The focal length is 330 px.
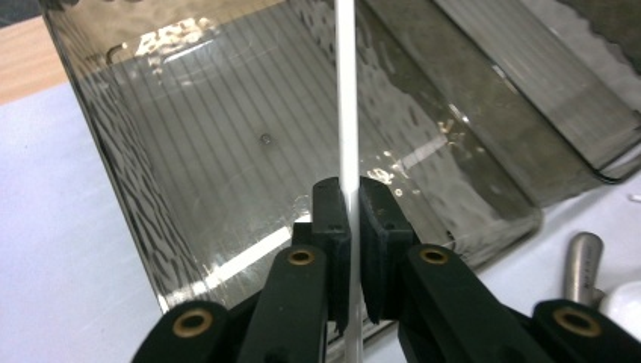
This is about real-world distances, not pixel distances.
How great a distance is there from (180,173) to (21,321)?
0.117 meters

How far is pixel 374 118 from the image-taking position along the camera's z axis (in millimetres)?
234

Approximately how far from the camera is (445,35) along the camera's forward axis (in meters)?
0.186

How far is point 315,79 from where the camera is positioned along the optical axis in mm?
248

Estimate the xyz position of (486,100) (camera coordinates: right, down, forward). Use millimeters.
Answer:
(94, -45, 183)

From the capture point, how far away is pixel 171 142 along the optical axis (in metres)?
0.222

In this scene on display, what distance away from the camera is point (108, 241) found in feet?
0.654

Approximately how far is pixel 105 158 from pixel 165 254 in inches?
1.94

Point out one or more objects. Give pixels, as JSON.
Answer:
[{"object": "thin white chopstick", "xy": [345, 106]}]

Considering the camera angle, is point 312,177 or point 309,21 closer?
point 312,177

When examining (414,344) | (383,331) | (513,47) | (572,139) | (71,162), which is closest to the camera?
(414,344)

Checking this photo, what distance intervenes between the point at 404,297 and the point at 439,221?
5.93 inches

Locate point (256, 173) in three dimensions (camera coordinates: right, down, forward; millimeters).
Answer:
(-42, -5, 218)

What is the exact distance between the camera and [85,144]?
0.723 feet

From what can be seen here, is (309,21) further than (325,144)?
Yes

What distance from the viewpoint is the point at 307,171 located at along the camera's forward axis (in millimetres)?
221

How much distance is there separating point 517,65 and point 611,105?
0.252 ft

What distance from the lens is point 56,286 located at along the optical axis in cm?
18.9
